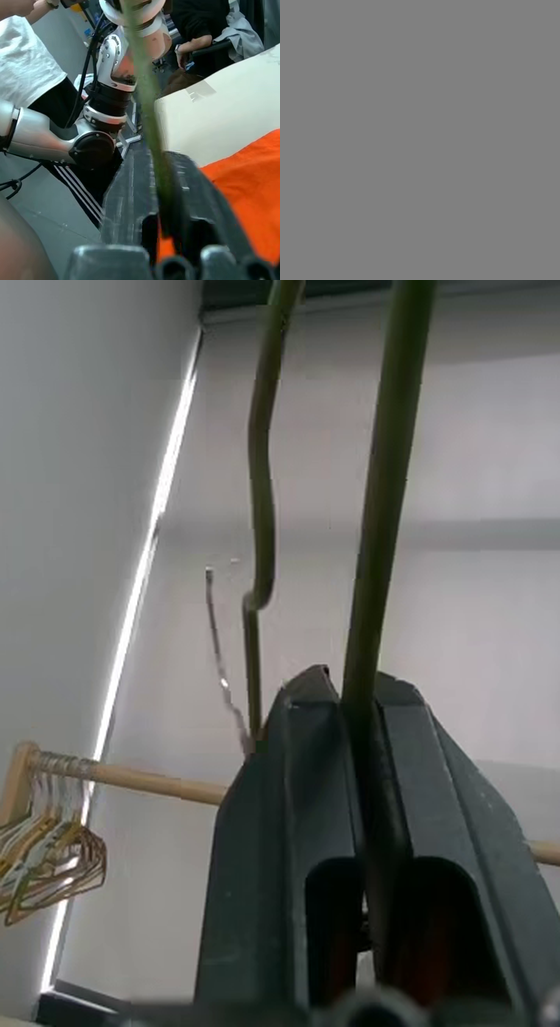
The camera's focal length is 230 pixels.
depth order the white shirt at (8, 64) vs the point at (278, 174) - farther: The white shirt at (8, 64).
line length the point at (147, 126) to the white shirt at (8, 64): 926 millimeters.
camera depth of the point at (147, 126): 77 millimeters.
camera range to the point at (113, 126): 336 millimeters.
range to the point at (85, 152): 329 millimeters.
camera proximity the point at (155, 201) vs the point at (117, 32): The point at (155, 201).
